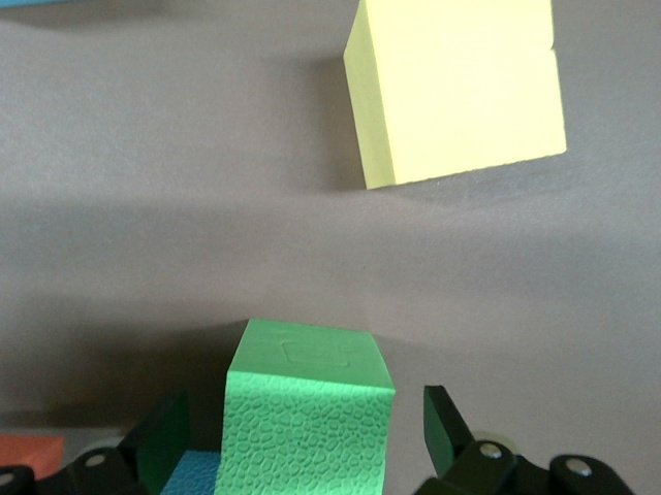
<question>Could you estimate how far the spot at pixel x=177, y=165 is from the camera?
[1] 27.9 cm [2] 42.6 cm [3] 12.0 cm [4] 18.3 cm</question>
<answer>[4]</answer>
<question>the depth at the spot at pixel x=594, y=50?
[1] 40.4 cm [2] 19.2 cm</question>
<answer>[2]</answer>
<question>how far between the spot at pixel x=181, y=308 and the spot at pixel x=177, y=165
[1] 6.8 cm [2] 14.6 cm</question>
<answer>[1]</answer>
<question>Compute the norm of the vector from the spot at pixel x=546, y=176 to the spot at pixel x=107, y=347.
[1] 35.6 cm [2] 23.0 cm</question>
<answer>[2]</answer>
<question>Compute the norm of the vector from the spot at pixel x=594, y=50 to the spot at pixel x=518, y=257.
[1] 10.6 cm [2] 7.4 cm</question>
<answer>[1]</answer>
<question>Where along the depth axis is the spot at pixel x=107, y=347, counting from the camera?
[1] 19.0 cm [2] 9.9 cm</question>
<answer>[1]</answer>
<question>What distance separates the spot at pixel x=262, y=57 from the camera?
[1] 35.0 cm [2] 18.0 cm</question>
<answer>[2]</answer>
